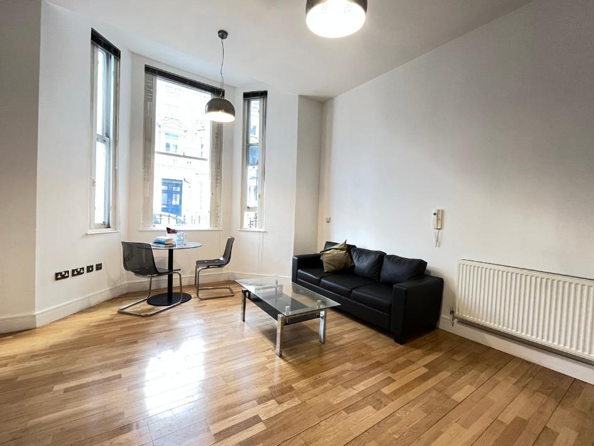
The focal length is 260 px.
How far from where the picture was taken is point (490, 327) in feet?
8.88

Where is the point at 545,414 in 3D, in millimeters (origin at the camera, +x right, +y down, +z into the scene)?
(1748, 1345, 1836)

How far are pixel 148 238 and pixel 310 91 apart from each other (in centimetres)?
372

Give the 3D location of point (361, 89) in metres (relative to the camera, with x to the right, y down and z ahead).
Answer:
(1.04, -2.17, 4.18)

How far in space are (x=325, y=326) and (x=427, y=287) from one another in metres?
1.21

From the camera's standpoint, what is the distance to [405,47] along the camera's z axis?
317 centimetres

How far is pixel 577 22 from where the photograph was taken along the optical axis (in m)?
2.24

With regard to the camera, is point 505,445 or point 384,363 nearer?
point 505,445

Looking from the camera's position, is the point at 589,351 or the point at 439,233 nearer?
the point at 589,351

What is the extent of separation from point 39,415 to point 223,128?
4.47 m

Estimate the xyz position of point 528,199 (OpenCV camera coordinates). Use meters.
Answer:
(2.25, -0.23, 2.52)

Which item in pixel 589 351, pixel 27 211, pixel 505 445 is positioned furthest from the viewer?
pixel 27 211

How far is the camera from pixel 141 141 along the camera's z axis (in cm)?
420

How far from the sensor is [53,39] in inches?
112

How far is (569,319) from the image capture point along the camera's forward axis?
2.22 m

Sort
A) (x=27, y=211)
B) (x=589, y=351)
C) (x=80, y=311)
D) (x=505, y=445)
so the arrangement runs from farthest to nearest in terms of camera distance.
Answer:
(x=80, y=311) > (x=27, y=211) > (x=589, y=351) > (x=505, y=445)

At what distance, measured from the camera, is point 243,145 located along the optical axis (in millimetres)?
4965

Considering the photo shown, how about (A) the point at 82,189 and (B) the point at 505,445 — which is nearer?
(B) the point at 505,445

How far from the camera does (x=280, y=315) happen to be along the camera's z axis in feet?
7.88

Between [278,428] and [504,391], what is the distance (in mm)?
1812

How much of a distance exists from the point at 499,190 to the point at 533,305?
114 cm

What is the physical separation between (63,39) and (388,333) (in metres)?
5.03

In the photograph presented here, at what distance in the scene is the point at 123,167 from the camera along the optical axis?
13.0 feet
